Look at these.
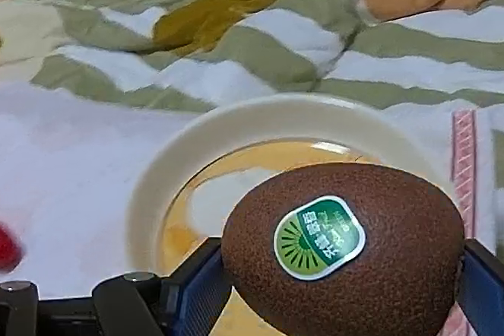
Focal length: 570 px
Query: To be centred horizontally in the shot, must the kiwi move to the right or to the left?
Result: left
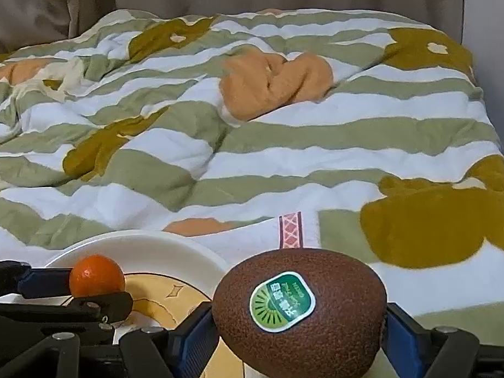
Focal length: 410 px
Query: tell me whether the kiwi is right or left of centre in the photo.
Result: right
